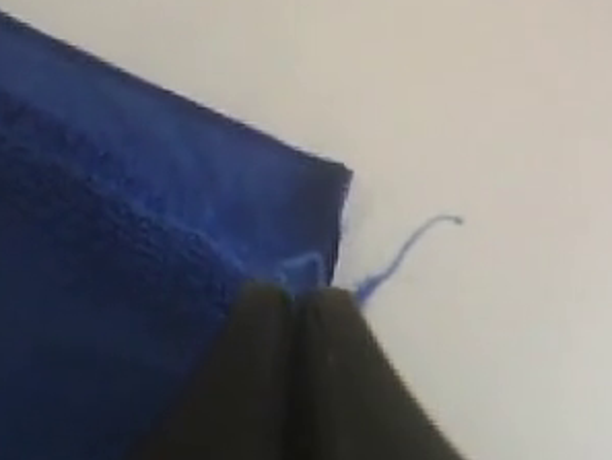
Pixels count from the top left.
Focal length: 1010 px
**Question:** Roughly how far is pixel (x=275, y=34) from pixel (x=330, y=345) in the actual scene? Give it in centimeters.
**Answer:** About 36.2 cm.

**Question:** Range to pixel (x=275, y=34)? Give it in centimeters.
**Answer:** About 45.0 cm.

**Question:** Depth to pixel (x=312, y=151), please. Give it in centimeters.
**Answer:** About 42.7 cm.

**Question:** Pixel (x=163, y=207) or pixel (x=559, y=159), which one's closer?
**Answer:** Pixel (x=163, y=207).

**Question:** how far between pixel (x=312, y=151) and pixel (x=565, y=50)
Give it in centimeters.
**Answer:** About 14.2 cm.

**Question:** What's nearer the camera in this picture, pixel (x=330, y=345) or pixel (x=565, y=50)?
**Answer:** Pixel (x=330, y=345).

